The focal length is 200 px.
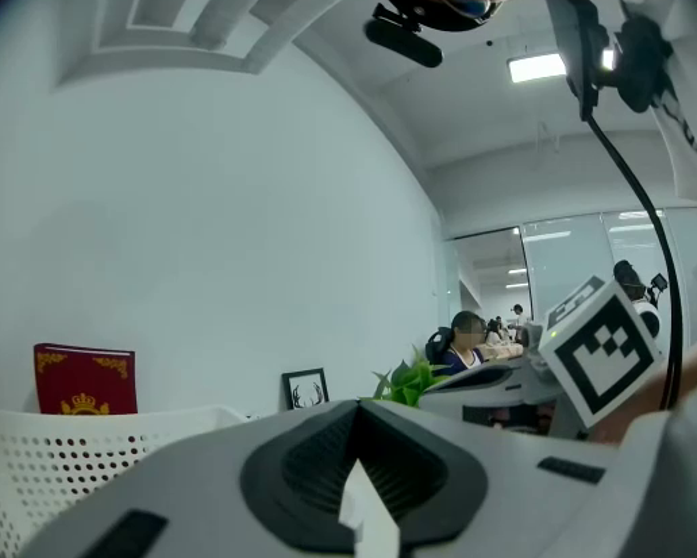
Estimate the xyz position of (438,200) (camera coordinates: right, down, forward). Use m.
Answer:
(1.052, -0.946, 2.253)

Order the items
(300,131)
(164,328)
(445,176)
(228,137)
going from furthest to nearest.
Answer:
(445,176), (300,131), (228,137), (164,328)

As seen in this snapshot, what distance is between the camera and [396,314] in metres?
1.075

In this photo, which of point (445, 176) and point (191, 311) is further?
point (445, 176)

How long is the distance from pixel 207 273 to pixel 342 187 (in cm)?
65.5

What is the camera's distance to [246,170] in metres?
0.523

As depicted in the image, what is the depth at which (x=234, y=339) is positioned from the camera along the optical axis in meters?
0.439

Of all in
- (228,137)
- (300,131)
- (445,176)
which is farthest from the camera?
(445,176)

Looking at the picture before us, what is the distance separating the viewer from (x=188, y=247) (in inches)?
15.35

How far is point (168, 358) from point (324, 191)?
2.376ft

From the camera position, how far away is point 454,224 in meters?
2.195

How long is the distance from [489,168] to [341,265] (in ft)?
7.868

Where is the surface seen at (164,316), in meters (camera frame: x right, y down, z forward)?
(-0.375, 0.067, 0.328)

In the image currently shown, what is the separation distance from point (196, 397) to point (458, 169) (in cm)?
288.7

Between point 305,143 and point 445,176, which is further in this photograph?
point 445,176

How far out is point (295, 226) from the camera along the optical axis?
0.639 meters

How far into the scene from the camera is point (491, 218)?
79.11 inches

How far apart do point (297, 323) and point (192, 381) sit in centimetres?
32.1

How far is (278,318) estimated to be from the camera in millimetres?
547

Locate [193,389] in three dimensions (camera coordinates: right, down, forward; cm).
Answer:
(-33.7, 23.0, 34.0)

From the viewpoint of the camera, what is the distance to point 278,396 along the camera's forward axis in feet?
1.618

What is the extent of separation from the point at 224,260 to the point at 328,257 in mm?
366

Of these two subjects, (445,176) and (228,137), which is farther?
(445,176)
